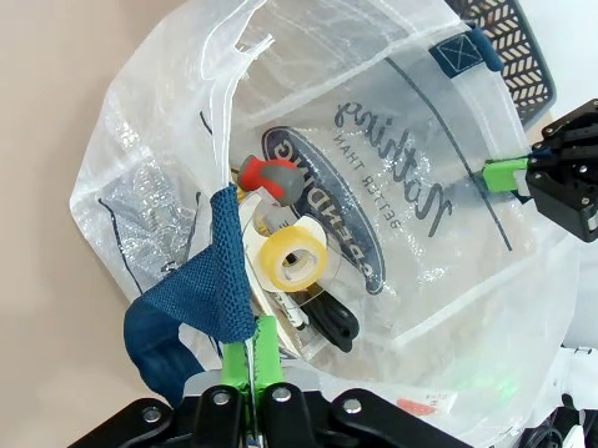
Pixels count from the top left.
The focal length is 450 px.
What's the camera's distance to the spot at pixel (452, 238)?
10.4 in.
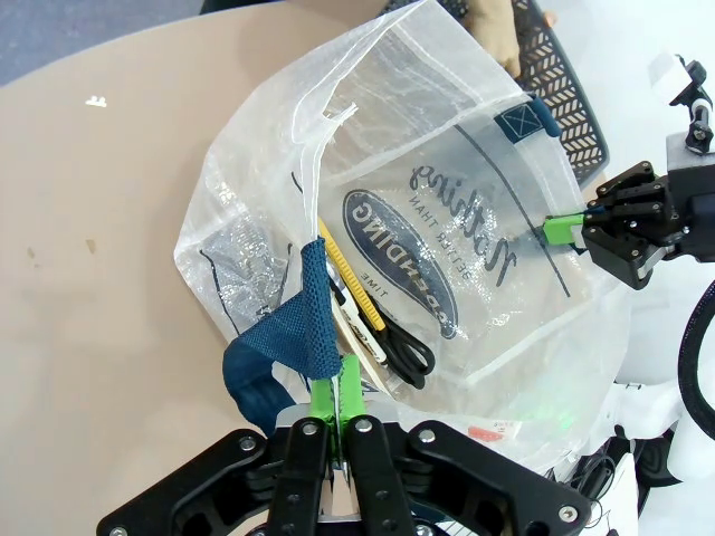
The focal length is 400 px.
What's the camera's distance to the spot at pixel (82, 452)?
11.3 in.
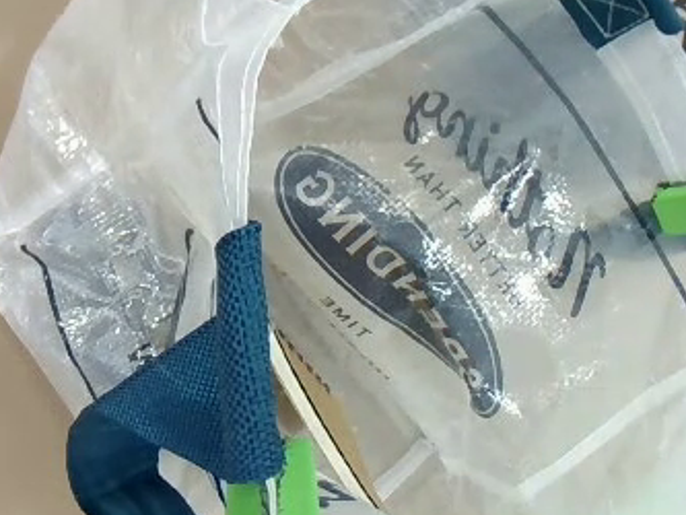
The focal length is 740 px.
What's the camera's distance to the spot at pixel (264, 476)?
5.0 in.
